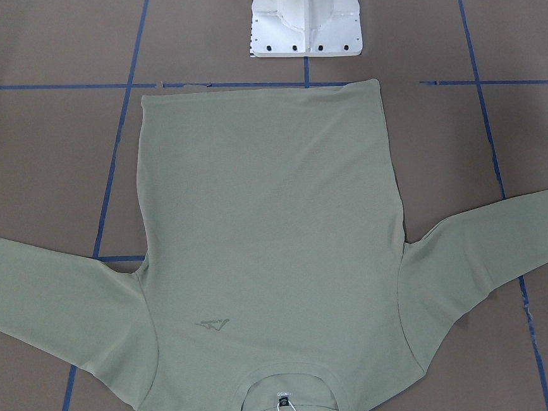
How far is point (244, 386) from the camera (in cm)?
72.6
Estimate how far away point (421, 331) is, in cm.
77.7
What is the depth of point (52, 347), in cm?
73.6
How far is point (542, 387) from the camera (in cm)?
74.9
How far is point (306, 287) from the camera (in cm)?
80.2
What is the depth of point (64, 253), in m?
0.807
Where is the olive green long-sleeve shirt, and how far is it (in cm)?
(279, 265), 81.4 cm
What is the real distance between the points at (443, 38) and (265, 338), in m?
0.806
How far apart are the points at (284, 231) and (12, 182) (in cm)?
54.9
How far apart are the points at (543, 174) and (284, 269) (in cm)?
57.8
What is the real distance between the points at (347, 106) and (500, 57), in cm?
41.0
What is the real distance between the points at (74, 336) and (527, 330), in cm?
79.5
